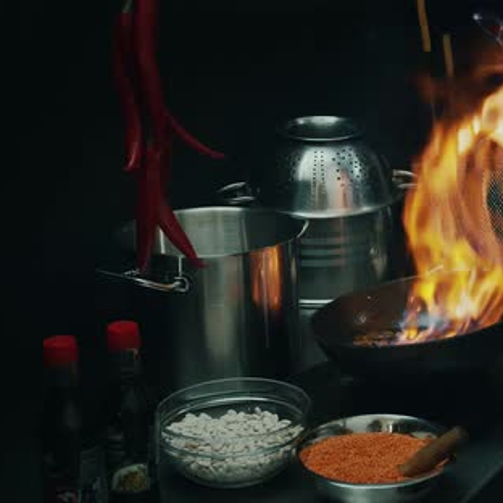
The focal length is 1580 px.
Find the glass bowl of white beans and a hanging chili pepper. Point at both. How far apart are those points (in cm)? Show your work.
Glass bowl of white beans: pixel (231, 429), depth ≈ 188.1 cm
Hanging chili pepper: pixel (126, 89), depth ≈ 195.0 cm
Offset in the image plane ≈ 43.4 cm
Depth offset = 195.0 - 188.1 = 6.9 cm
Total distance = sqrt(offset in the image plane^2 + depth offset^2) = sqrt(43.4^2 + 6.9^2) = 43.9 cm
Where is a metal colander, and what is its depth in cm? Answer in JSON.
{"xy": [329, 170], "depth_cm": 229.2}
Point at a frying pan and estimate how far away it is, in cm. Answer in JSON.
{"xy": [431, 352], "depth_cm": 197.0}
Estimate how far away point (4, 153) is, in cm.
200.2
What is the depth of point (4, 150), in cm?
200.1
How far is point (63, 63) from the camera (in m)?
2.066
